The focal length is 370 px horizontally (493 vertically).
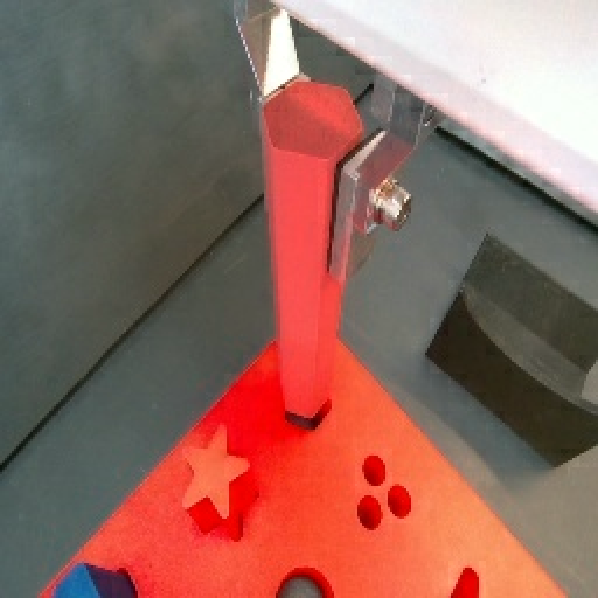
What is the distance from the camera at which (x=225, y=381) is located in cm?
31.0

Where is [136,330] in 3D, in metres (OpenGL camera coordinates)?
(-0.139, -0.019, -0.327)

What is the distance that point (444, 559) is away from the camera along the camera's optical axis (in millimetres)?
214

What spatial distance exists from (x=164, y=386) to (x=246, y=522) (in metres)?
0.13

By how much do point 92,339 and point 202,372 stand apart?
0.303ft

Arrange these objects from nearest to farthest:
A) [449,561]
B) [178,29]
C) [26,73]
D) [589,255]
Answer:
1. [449,561]
2. [26,73]
3. [178,29]
4. [589,255]

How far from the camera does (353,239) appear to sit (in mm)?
136

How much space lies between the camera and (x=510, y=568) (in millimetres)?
213

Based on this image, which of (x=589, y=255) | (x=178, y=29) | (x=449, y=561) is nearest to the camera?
(x=449, y=561)

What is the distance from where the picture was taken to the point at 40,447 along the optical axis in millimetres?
281

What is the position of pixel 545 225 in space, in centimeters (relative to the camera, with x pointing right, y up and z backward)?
(28.2, 6.4, -40.2)

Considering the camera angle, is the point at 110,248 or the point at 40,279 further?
the point at 110,248

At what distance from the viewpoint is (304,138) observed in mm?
126

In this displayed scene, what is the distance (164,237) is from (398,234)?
0.23 metres

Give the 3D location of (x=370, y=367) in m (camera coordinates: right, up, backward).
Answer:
(0.069, -0.044, -0.321)

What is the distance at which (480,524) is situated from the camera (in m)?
0.22

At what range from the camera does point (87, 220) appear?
0.29 m

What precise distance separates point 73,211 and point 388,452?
0.900 ft

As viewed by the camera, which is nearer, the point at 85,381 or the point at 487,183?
the point at 85,381

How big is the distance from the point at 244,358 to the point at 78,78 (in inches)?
8.48

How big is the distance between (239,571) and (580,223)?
44.4cm

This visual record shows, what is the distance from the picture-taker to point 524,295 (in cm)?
33.4

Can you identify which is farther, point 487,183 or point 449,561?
point 487,183
